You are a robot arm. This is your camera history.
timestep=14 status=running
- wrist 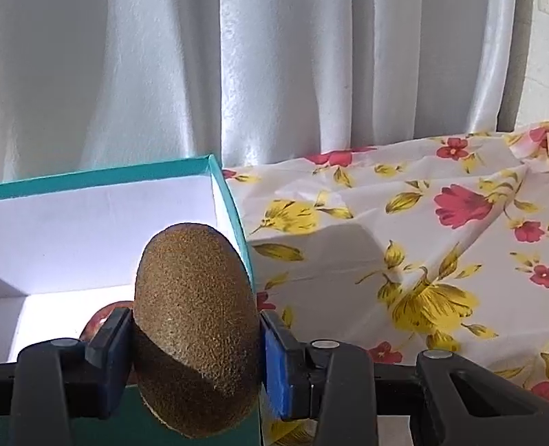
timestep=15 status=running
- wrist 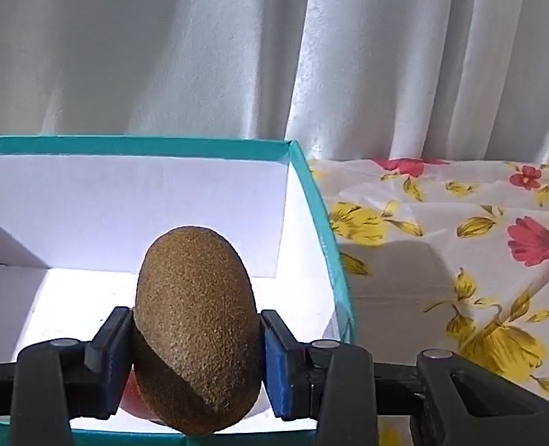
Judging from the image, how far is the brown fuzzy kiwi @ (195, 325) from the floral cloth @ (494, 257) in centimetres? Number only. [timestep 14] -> 38.1
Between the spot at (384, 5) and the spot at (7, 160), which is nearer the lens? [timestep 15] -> spot at (7, 160)
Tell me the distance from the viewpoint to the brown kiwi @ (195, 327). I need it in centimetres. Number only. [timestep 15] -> 11.5
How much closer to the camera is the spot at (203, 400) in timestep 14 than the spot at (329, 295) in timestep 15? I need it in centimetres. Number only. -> 10.7
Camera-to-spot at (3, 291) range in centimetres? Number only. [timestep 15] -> 33.0
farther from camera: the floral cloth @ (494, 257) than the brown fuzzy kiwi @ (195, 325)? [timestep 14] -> yep
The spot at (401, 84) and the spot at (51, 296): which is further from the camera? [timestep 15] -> spot at (401, 84)
